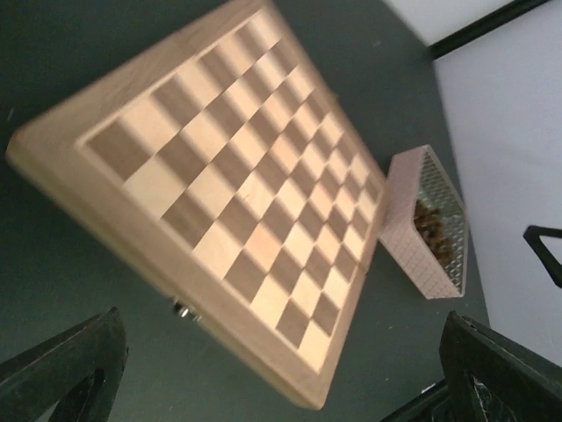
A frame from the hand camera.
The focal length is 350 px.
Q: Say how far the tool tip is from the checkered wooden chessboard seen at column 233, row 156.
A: roughly 7.8 inches
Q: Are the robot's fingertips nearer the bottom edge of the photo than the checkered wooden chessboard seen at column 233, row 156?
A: yes
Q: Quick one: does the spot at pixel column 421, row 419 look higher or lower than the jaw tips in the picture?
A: lower
